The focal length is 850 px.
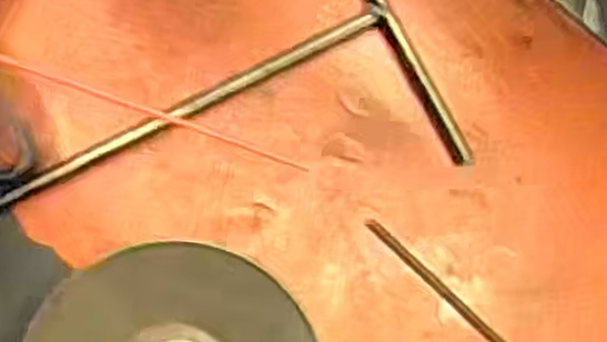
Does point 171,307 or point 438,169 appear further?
point 438,169

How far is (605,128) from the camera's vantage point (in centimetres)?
51.0

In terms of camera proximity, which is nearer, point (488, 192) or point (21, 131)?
point (21, 131)

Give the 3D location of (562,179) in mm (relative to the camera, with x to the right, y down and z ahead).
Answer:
(146, 5, 508)

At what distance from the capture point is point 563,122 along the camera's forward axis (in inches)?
19.96

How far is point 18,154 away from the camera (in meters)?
0.439

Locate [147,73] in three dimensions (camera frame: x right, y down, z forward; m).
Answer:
(-0.088, -0.055, 0.475)

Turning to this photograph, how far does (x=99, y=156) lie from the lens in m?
0.459

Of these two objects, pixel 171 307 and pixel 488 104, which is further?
pixel 488 104

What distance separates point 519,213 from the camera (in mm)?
503

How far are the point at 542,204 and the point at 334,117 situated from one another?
0.424ft

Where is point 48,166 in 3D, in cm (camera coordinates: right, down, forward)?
(-13.7, -0.3, 44.8)

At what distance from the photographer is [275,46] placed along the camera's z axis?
0.492m

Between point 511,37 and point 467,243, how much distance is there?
0.121m

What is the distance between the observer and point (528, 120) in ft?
1.653

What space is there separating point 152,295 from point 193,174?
73 mm

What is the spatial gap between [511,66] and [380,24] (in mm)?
79

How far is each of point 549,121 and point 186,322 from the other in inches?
9.26

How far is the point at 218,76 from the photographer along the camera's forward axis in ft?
1.592

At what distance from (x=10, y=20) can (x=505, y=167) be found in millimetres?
287

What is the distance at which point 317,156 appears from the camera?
485mm
